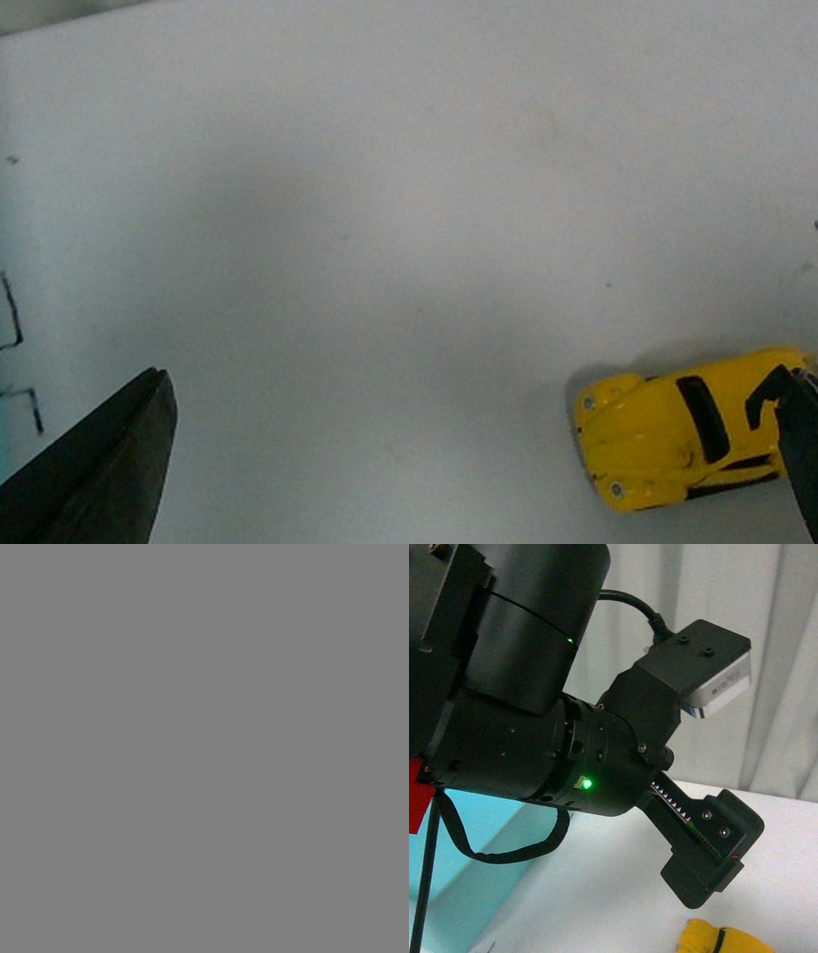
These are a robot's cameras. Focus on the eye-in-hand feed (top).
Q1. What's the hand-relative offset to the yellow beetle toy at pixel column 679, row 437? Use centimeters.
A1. Right 9.0 cm, down 12.5 cm, forward 10.7 cm

